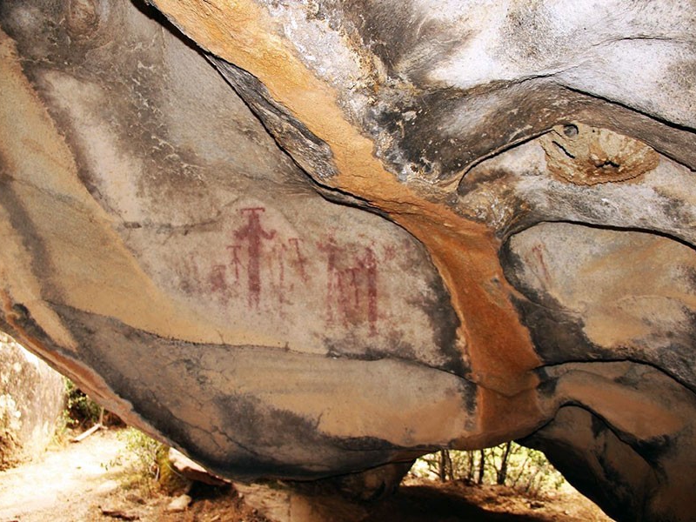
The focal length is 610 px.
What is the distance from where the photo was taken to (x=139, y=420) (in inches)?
91.8

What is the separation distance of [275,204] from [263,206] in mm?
46

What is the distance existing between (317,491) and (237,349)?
4.82 ft

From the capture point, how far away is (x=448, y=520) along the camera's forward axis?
3600 millimetres

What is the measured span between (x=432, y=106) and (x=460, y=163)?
0.22 m

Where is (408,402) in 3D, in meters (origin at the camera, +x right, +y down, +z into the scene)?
(0.25, 0.58, 2.49)

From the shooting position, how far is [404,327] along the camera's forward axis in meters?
2.37

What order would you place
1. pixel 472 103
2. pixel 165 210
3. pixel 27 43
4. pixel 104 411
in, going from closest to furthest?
pixel 472 103
pixel 27 43
pixel 165 210
pixel 104 411

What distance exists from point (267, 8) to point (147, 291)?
1465 millimetres

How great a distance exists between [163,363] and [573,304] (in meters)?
1.54

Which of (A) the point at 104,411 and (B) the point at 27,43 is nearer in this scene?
(B) the point at 27,43

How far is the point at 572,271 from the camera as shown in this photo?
2035mm

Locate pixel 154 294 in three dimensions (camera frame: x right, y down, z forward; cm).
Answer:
(-73, 13, 228)

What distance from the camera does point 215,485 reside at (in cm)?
404

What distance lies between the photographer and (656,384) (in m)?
2.40

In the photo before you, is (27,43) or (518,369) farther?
(518,369)

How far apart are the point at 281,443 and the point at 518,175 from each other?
4.81ft

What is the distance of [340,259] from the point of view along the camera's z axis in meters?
2.36

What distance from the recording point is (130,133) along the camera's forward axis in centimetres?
206

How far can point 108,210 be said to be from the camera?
215cm

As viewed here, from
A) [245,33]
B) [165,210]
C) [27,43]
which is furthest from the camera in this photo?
[165,210]

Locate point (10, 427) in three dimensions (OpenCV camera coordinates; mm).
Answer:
(-2634, 1298, 4713)

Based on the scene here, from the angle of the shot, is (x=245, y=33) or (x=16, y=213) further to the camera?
(x=16, y=213)
